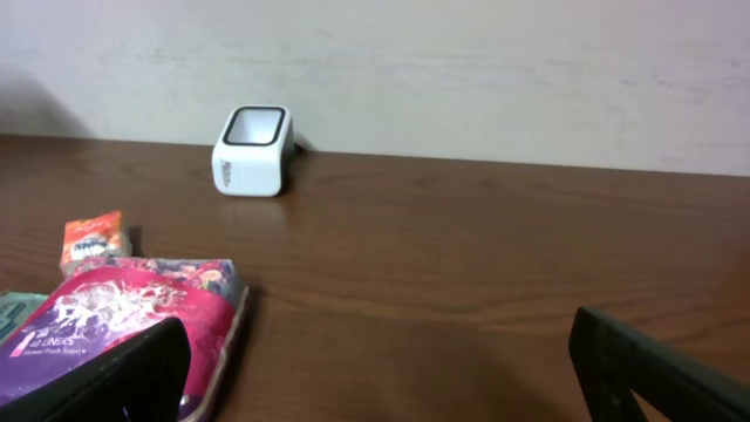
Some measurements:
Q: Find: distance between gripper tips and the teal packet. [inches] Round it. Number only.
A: 13
